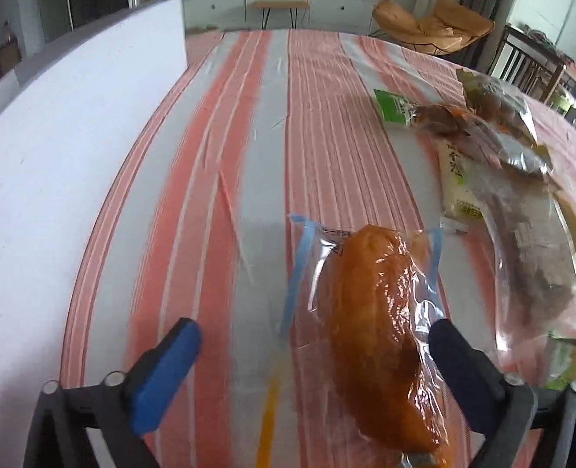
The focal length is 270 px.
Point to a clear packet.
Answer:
(380, 337)

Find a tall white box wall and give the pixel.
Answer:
(67, 152)

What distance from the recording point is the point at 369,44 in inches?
14.29

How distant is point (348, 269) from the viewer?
11.3 centimetres

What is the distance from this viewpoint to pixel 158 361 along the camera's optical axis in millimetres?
81

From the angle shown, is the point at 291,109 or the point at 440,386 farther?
the point at 291,109

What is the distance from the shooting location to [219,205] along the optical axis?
157 millimetres

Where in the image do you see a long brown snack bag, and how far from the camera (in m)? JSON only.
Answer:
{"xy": [529, 244], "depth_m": 0.122}

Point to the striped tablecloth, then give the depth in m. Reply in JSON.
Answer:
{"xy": [265, 138], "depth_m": 0.194}

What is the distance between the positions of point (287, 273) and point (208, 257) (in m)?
0.042

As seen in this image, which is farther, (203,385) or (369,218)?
(369,218)

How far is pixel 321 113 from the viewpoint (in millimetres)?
220

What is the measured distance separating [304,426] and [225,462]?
0.039 meters

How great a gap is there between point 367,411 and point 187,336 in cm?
7.9

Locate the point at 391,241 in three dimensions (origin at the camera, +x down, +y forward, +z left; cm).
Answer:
(0.4, 12.0, -4.8)

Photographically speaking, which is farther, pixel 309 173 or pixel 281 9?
pixel 281 9

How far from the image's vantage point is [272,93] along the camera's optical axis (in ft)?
0.774

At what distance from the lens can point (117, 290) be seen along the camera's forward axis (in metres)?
0.124

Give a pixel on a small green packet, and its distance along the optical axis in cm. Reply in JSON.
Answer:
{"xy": [393, 105], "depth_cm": 20.9}

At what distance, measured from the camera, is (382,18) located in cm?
132.2

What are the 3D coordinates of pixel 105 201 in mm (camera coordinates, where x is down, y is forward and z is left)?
(-23, 157, 127)

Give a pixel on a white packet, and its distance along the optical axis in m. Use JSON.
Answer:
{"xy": [455, 178], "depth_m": 0.161}

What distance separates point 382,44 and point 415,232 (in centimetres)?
40.0
